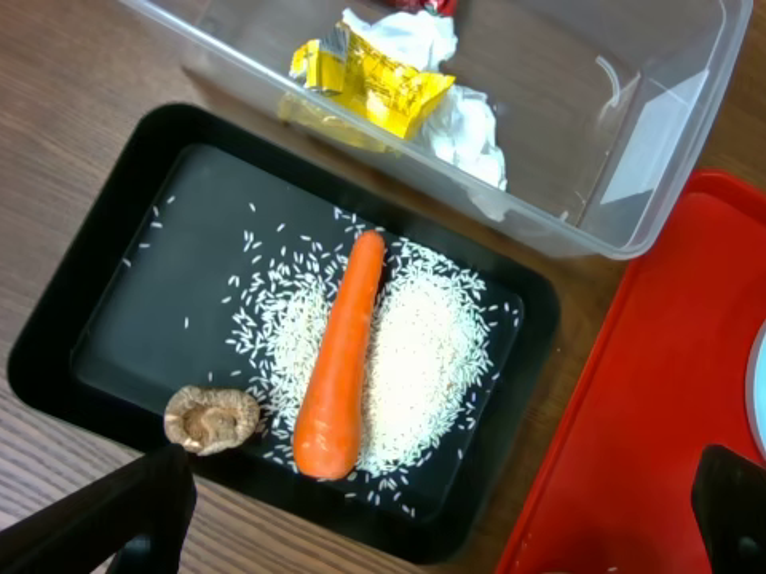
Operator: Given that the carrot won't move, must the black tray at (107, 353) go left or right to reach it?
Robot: right
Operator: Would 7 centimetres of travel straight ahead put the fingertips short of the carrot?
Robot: yes
